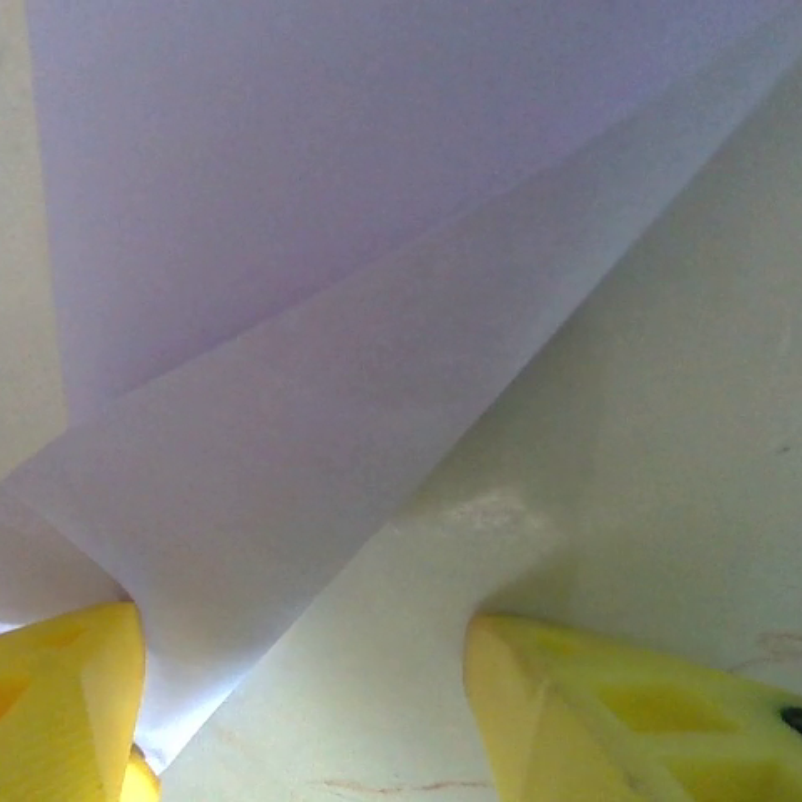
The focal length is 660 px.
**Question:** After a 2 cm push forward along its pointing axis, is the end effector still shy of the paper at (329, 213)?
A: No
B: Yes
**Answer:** A

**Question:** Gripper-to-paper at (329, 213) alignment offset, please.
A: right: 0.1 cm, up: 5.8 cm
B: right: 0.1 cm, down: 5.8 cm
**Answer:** A

